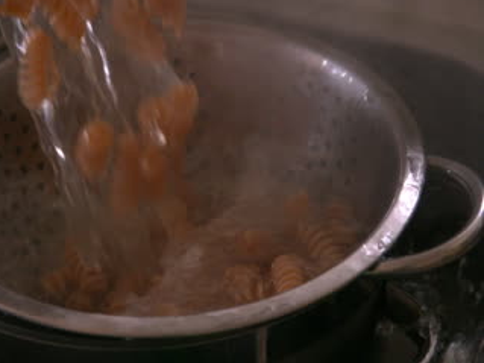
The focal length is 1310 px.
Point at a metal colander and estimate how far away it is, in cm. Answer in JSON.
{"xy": [228, 158], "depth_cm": 70.1}
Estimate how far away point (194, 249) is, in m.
0.654
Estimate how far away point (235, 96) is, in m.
0.686
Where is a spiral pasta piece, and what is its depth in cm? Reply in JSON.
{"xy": [38, 70], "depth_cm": 56.1}
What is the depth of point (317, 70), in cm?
65.3
